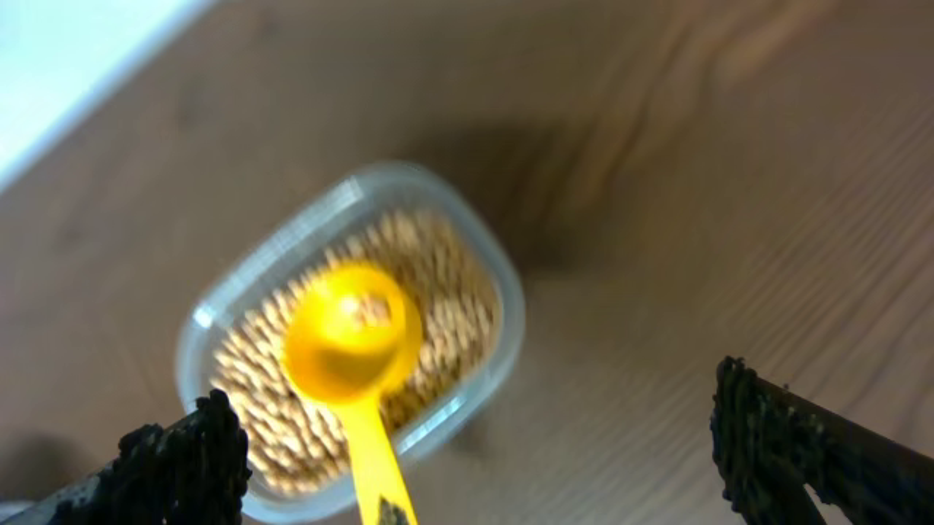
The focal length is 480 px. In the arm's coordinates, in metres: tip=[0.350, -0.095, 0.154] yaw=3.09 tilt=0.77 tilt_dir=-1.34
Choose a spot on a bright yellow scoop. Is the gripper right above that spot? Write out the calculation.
Bright yellow scoop: at (352, 349)
Going straight down, the gripper lands at: (547, 419)
Offset right in the picture ≈ -0.084 m
Offset up in the picture ≈ 0.032 m
Picture right, in the arm's axes = (cos(yaw), sin(yaw)) = (cos(3.09), sin(3.09)) = (-0.999, 0.052)
Picture up, in the arm's axes = (-sin(yaw), cos(yaw)) = (-0.052, -0.999)
Move = offset right × picture right + offset up × picture up = -0.084 × (-0.999, 0.052) + 0.032 × (-0.052, -0.999) = (0.082, -0.036) m
Target = tip + move = (0.350, -0.095) + (0.082, -0.036) = (0.432, -0.131) m
Length of the move = √(0.082² + (-0.036)²) = 0.090 m
Lined up (within 0.02 m)? 0.090 ≥ 0.02, so no
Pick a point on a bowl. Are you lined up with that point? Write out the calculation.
Bowl: at (394, 184)
Going straight down, the gripper lands at: (547, 419)
Offset right in the picture ≈ -0.059 m
Offset up in the picture ≈ 0.106 m
Picture right, in the arm's axes = (cos(yaw), sin(yaw)) = (cos(3.09), sin(3.09)) = (-0.999, 0.052)
Picture up, in the arm's axes = (-sin(yaw), cos(yaw)) = (-0.052, -0.999)
Move = offset right × picture right + offset up × picture up = -0.059 × (-0.999, 0.052) + 0.106 × (-0.052, -0.999) = (0.053, -0.109) m
Target = tip + move = (0.350, -0.095) + (0.053, -0.109) = (0.403, -0.204) m
Length of the move = √(0.053² + (-0.109)²) = 0.121 m
Lined up (within 0.02 m)? 0.121 ≥ 0.02, so no
